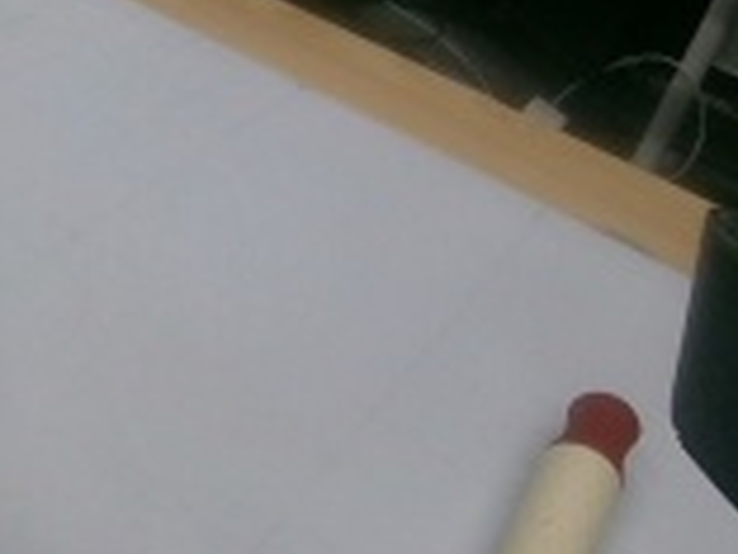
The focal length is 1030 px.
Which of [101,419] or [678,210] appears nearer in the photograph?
[101,419]

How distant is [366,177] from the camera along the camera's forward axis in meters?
0.418

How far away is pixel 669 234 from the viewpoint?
47.2 centimetres

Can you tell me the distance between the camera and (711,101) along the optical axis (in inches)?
66.51

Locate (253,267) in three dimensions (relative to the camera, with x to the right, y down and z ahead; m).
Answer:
(-0.041, -0.003, 0.359)

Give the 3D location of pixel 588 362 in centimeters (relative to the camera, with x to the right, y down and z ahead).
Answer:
(7.4, 2.9, 36.7)

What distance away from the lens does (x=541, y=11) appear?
1.886 m

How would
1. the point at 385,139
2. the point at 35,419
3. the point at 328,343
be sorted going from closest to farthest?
the point at 35,419 < the point at 328,343 < the point at 385,139

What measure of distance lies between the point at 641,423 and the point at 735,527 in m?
0.043

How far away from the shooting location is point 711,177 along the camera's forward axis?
6.127ft

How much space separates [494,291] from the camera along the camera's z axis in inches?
15.05

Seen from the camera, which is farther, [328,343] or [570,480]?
[328,343]

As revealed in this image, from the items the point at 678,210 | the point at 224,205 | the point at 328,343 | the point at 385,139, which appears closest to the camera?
the point at 328,343

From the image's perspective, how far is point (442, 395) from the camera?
0.337 m

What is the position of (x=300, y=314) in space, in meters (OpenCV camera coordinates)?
(-0.024, 0.013, 0.348)

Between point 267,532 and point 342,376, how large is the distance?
0.067m

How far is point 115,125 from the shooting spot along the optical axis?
1.322ft

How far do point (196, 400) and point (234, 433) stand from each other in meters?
0.016

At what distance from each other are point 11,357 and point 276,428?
82mm

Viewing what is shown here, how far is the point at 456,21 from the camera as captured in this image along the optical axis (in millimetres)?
2032

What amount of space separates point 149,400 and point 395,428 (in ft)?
0.247

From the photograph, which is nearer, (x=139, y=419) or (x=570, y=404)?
(x=139, y=419)

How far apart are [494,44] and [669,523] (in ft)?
5.740
